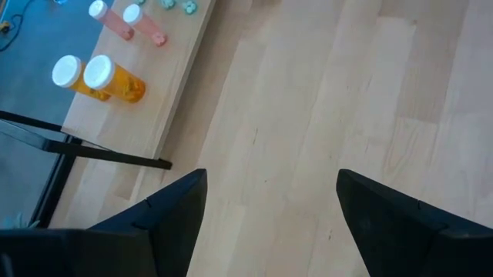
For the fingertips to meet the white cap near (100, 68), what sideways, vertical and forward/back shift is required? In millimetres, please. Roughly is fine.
Left 197 mm / up 36 mm / forward 225 mm.
